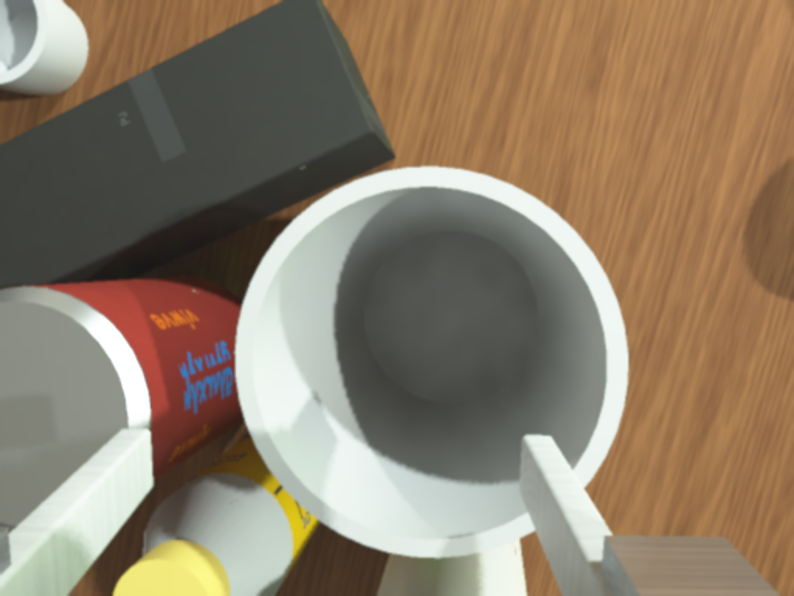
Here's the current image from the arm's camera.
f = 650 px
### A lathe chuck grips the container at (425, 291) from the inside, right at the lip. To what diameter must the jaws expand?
around 8 cm

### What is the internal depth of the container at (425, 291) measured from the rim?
around 12 cm

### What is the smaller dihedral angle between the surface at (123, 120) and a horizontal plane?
around 0°

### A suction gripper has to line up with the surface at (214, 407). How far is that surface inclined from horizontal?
around 90°

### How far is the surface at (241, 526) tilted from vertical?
around 28°

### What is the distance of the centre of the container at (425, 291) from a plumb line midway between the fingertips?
around 2 cm

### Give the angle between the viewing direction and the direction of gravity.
around 8°

